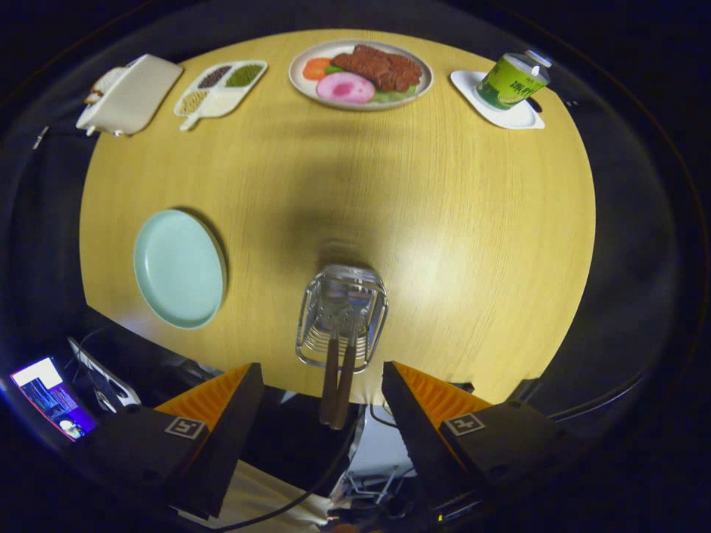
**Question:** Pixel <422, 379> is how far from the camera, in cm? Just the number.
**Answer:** 11.9

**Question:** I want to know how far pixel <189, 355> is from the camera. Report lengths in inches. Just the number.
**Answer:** 13.8

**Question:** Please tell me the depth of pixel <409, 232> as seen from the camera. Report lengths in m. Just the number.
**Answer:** 0.289

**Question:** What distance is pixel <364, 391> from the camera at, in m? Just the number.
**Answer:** 0.333

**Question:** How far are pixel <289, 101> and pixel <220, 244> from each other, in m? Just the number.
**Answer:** 0.267

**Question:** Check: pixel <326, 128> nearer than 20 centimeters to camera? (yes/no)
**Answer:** no

